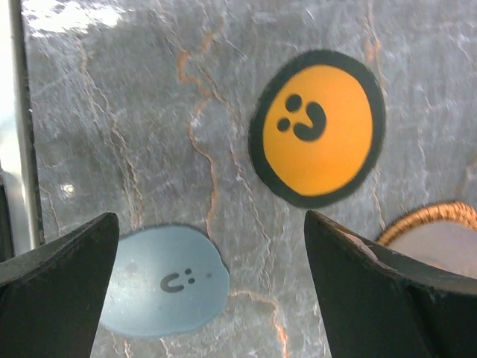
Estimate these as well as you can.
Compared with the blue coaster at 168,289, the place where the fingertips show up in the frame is higher.
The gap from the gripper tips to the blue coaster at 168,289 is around 7.3 cm.
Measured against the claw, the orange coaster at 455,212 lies right.
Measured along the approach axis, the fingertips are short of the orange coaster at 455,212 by 4.1 cm.
